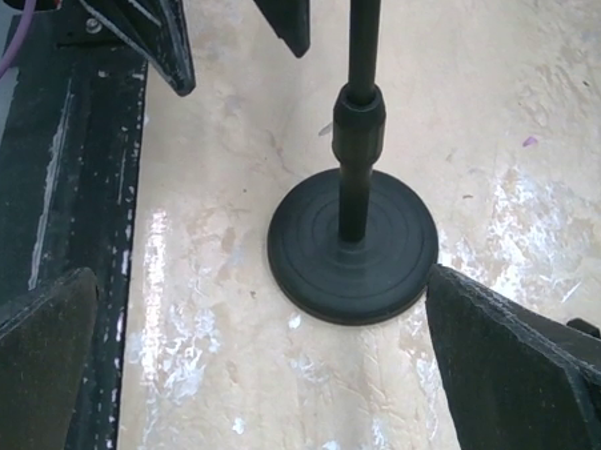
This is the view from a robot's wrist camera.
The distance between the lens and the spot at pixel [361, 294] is 35.7 cm.
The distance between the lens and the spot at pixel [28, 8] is 43.6 cm.
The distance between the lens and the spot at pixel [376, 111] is 25.6 cm.
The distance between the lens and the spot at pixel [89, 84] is 46.1 cm.
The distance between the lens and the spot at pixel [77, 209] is 40.4 cm.
